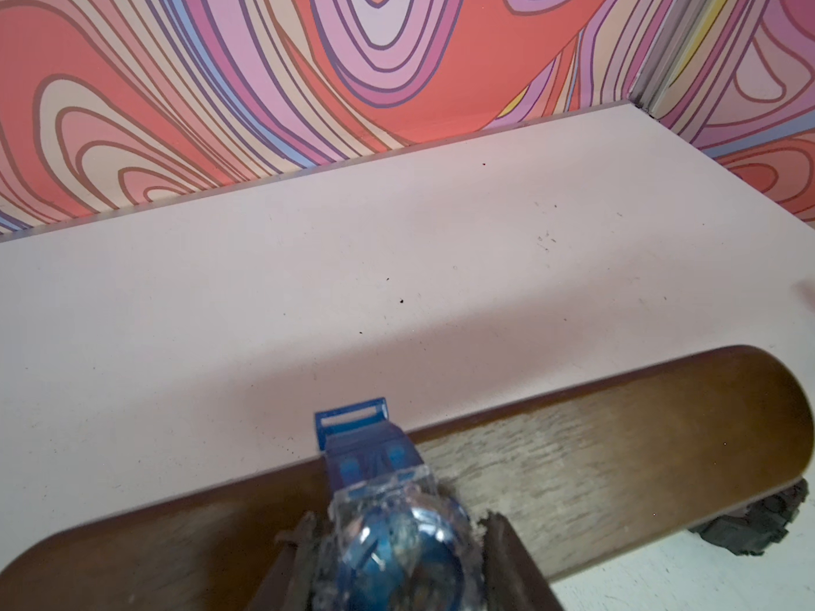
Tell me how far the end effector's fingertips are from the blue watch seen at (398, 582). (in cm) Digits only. 1.6
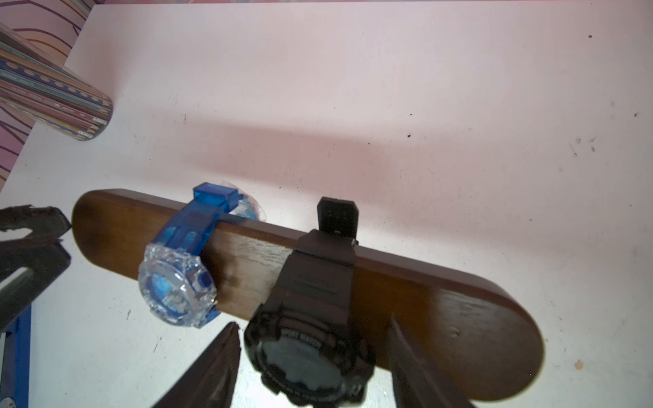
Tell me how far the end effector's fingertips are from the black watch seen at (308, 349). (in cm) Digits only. 2.1
